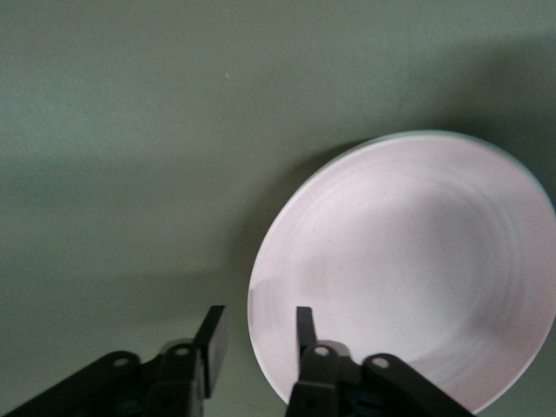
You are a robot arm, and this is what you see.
- I want to know how far the point at (175, 294) is from the camera. Answer in millimetres. Roughly is fine.
= 227
- From this vantage point, how far off is the pink plate at (408, 269) in millimetres? Roughly is fine.
= 218
- I'm trying to figure out how much farther back the point at (109, 34) is than the point at (210, 374). Any idea in millimetres? Roughly is fine.
= 60
- Any idea how far the point at (371, 241) is from the pink plate at (408, 269) in millimetres? Roughly is fine.
= 33
- Can you tell how far the point at (43, 373) is from the camera in millimetres? Roughly is fine.
= 234
- How far does the point at (187, 224) lie from the point of view of this shot in millimetres? Roughly is fine.
= 216
